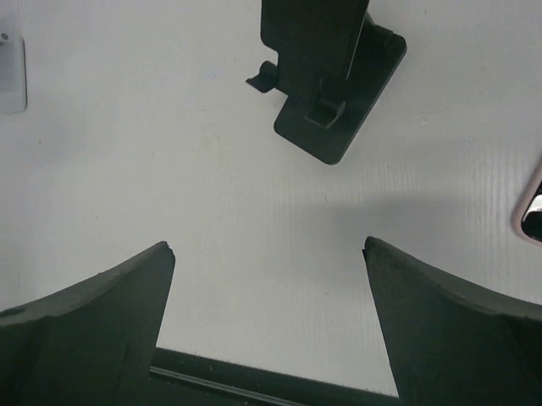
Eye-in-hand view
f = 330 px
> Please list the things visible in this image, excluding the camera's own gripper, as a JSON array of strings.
["black stand with hooked supports", "partly visible black object with a pale pink rim", "partly visible white and grey object", "white tabletop"]
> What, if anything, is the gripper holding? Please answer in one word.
Nothing
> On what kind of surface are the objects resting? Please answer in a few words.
A plain white tabletop
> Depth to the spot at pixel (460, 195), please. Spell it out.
Ten inches.
